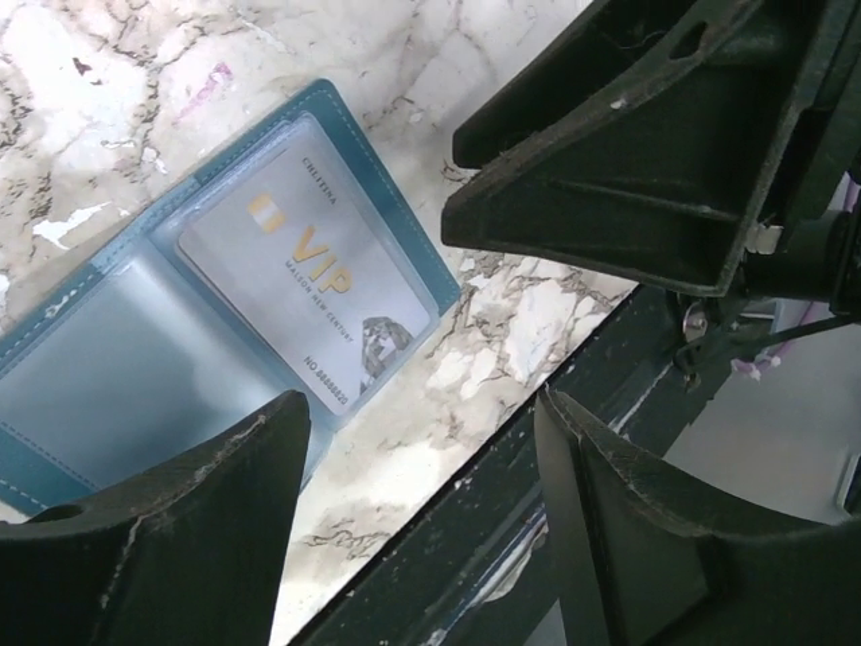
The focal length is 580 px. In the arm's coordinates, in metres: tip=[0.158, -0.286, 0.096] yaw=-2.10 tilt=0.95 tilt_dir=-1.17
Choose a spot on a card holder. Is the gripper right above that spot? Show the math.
Card holder: pixel (269, 288)
Where the gripper would land: (297, 358)
Offset right in the image ≈ -0.009 m
Offset up in the image ≈ 0.026 m
Image right, in the arm's axes = (cos(yaw), sin(yaw)) = (cos(-2.10), sin(-2.10)) = (-0.505, -0.863)
Image up, in the arm's axes = (-sin(yaw), cos(yaw)) = (0.863, -0.505)
Move = offset right × image right + offset up × image up = -0.009 × (-0.505, -0.863) + 0.026 × (0.863, -0.505) = (0.027, -0.005) m
New position = tip + move = (0.158, -0.286) + (0.027, -0.005) = (0.185, -0.291) m
Length of the move = √(0.027² + (-0.005)²) = 0.027 m
Lined up (within 0.02 m)? 0.027 ≥ 0.02, so no
